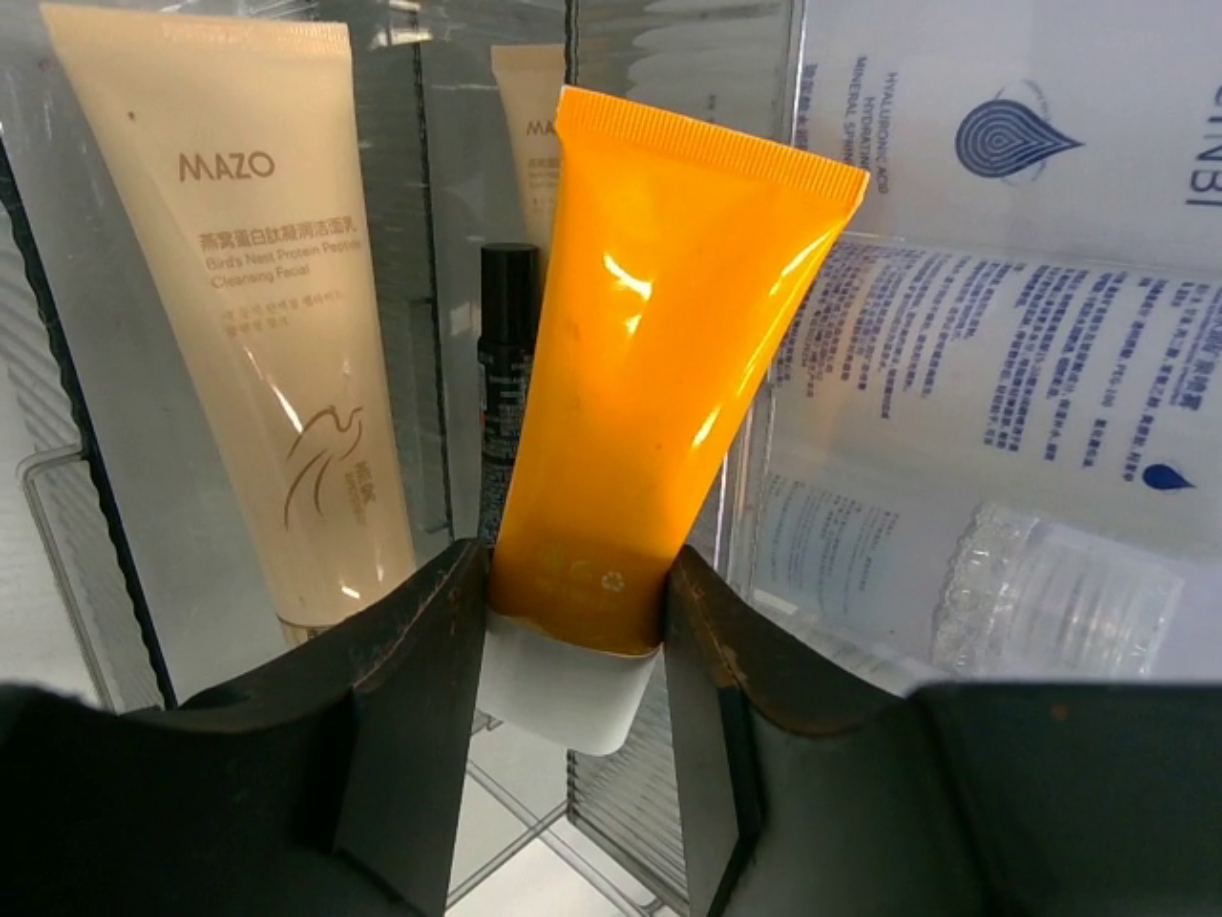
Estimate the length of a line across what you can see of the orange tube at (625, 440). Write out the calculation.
Actual size ≈ 9.0 cm
Edge pixels: (566, 643), (718, 126)
Size in pixels = √((718 - 566)² + (643 - 126)²) = 539 px
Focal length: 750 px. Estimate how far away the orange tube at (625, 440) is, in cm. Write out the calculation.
Depth = focal length · actual size / size in pixels = 750 · 9.0 / 539 = 12.5 cm
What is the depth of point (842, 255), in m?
0.132
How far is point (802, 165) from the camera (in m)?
0.103
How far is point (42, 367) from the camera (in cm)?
18.3
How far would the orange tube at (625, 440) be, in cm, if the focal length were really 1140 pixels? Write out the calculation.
Depth = focal length · actual size / size in pixels = 1140 · 9.0 / 539 = 19.0 cm
